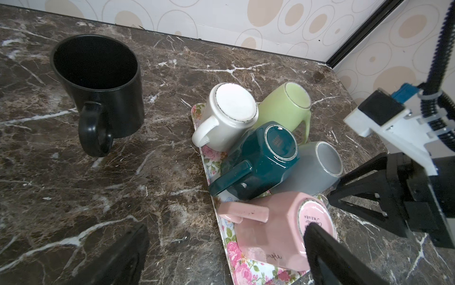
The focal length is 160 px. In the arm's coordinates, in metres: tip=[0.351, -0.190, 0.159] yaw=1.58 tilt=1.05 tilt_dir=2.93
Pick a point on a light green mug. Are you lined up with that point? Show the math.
Light green mug: pixel (285, 107)
Where the gripper would land if it went straight down: (184, 241)
Error right in the picture ~ 0.127 m
Error up in the picture ~ 0.176 m
Picture right, in the arm's axes = (cos(yaw), sin(yaw)) = (cos(1.58), sin(1.58)) = (-0.009, 1.000)
Picture up, in the arm's axes = (-sin(yaw), cos(yaw)) = (-1.000, -0.009)
Move = error right * picture right + error up * picture up = 0.127 * (-0.009, 1.000) + 0.176 * (-1.000, -0.009) = (-0.177, 0.125) m
New position = tip + move = (0.351, -0.190) + (-0.177, 0.125) = (0.174, -0.065) m
Length of the move = sqrt((-0.177)**2 + 0.125**2) = 0.217 m
Lined up (within 0.02 m)? 0.217 >= 0.02, so no
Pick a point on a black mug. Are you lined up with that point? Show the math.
Black mug: pixel (93, 62)
Where the gripper would land if it went straight down: (184, 241)
Error right in the picture ~ -0.148 m
Error up in the picture ~ 0.185 m
Picture right, in the arm's axes = (cos(yaw), sin(yaw)) = (cos(1.58), sin(1.58)) = (-0.009, 1.000)
Picture up, in the arm's axes = (-sin(yaw), cos(yaw)) = (-1.000, -0.009)
Move = error right * picture right + error up * picture up = -0.148 * (-0.009, 1.000) + 0.185 * (-1.000, -0.009) = (-0.184, -0.150) m
New position = tip + move = (0.351, -0.190) + (-0.184, -0.150) = (0.167, -0.340) m
Length of the move = sqrt((-0.184)**2 + (-0.150)**2) = 0.237 m
Lined up (within 0.02 m)? 0.237 >= 0.02, so no
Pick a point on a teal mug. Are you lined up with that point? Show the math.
Teal mug: pixel (259, 161)
Where the gripper would land if it went straight down: (184, 241)
Error right in the picture ~ 0.062 m
Error up in the picture ~ 0.072 m
Picture right, in the arm's axes = (cos(yaw), sin(yaw)) = (cos(1.58), sin(1.58)) = (-0.009, 1.000)
Picture up, in the arm's axes = (-sin(yaw), cos(yaw)) = (-1.000, -0.009)
Move = error right * picture right + error up * picture up = 0.062 * (-0.009, 1.000) + 0.072 * (-1.000, -0.009) = (-0.073, 0.061) m
New position = tip + move = (0.351, -0.190) + (-0.073, 0.061) = (0.278, -0.129) m
Length of the move = sqrt((-0.073)**2 + 0.061**2) = 0.095 m
Lined up (within 0.02 m)? 0.095 >= 0.02, so no
